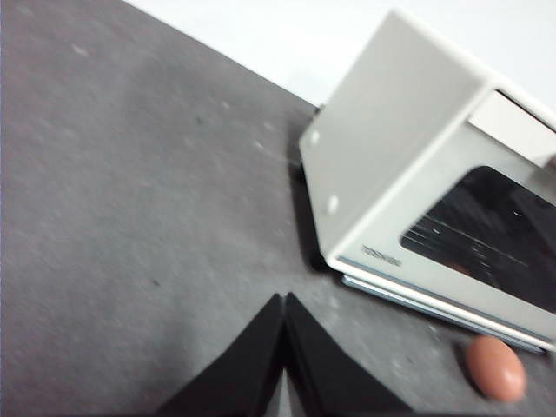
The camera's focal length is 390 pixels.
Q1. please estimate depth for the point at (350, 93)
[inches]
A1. Depth: 15.5 inches.

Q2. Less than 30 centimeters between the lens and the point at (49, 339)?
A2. Yes

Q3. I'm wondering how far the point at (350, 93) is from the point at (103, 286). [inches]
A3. That's roughly 11.2 inches.

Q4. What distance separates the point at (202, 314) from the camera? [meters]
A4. Roughly 0.256 meters from the viewpoint.

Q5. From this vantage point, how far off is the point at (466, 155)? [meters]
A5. 0.264 meters.

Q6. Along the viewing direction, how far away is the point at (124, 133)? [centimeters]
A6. The point at (124, 133) sits about 35.4 centimeters away.

